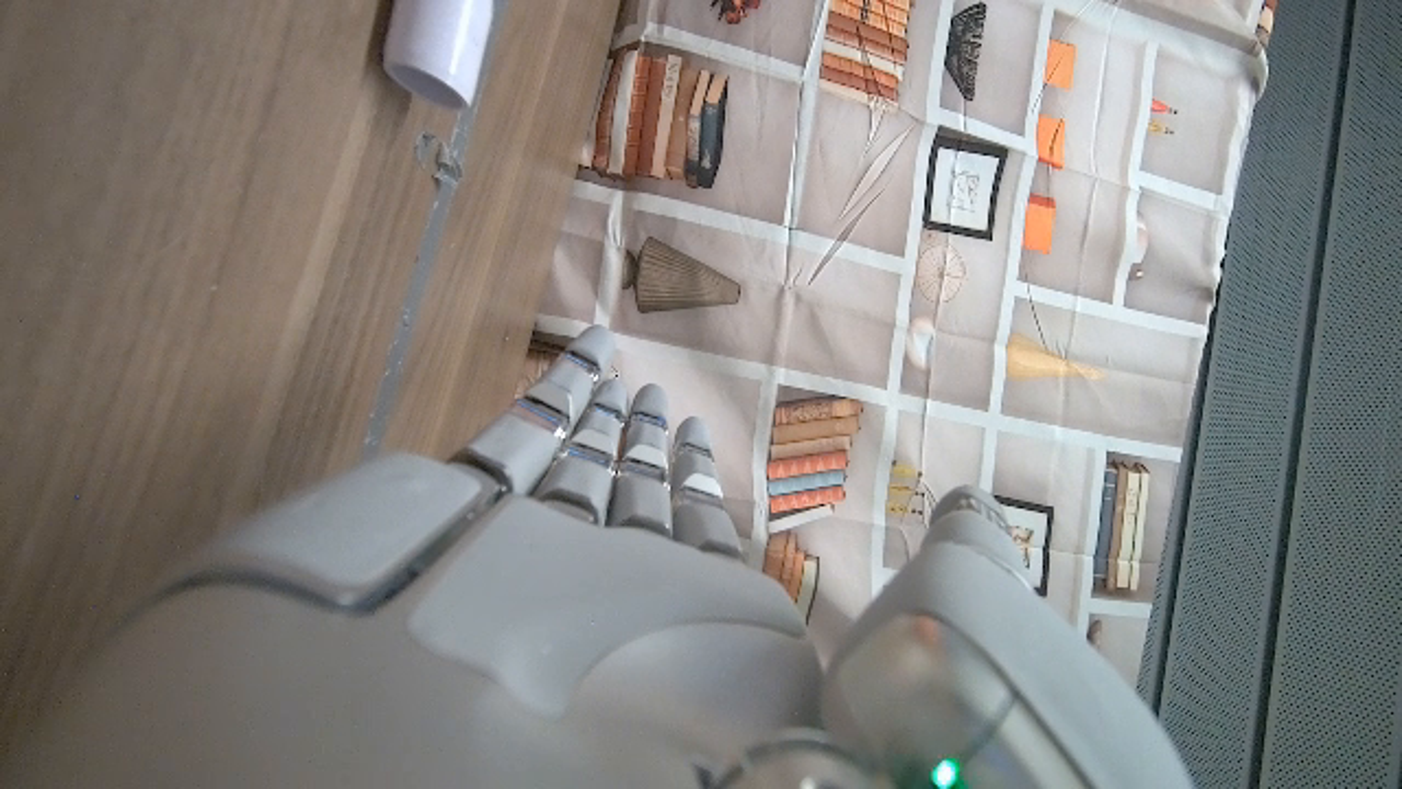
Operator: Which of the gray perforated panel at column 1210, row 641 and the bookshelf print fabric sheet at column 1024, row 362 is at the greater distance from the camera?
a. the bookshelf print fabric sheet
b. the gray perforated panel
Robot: b
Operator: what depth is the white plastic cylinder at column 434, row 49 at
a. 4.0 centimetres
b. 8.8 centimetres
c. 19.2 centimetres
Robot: c
